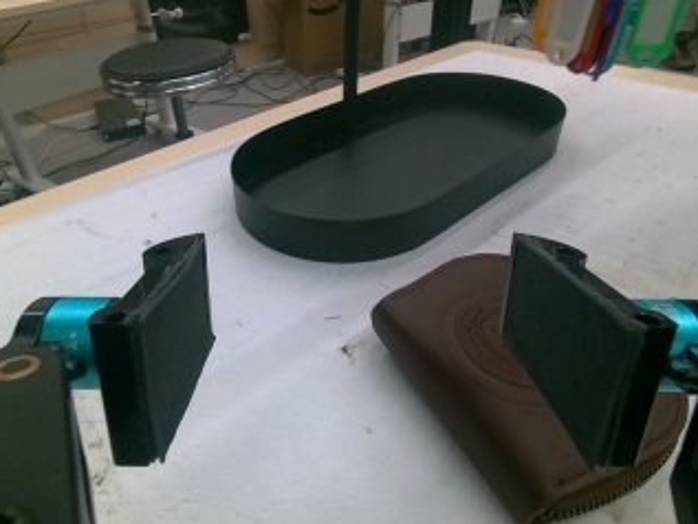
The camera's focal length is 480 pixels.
<question>How far off is the brown pouch near (465, 362) from whoever took this picture? Report lengths in cm.</question>
<answer>18.8</answer>
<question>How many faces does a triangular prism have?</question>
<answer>A triangular prism has five faces.</answer>
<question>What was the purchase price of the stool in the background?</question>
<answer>The price of the stool cannot be determined from the photo.</answer>
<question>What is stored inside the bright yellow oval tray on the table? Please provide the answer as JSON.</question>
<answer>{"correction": "The oval tray is black or very dark, not bright yellow.", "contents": "The tray appears to be empty."}</answer>
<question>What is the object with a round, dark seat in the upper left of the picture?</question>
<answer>It is a stool.</answer>
